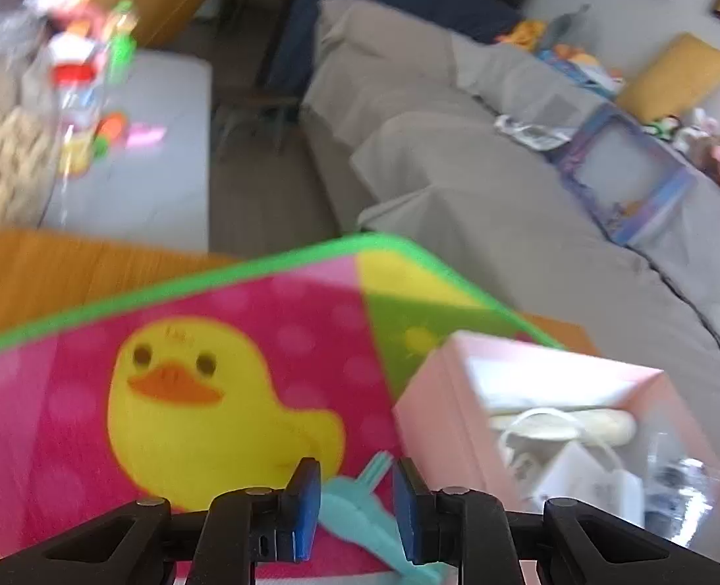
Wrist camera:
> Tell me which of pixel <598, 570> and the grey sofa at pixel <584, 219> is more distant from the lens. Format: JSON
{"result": "grey sofa at pixel <584, 219>"}
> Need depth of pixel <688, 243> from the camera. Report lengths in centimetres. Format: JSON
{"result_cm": 98.6}
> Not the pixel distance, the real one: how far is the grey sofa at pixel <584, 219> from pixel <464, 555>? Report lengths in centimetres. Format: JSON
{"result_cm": 118.6}
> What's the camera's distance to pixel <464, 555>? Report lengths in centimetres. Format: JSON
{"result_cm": 7.3}
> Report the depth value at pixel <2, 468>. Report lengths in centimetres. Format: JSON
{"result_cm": 15.8}
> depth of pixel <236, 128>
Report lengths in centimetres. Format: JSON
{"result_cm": 175.3}
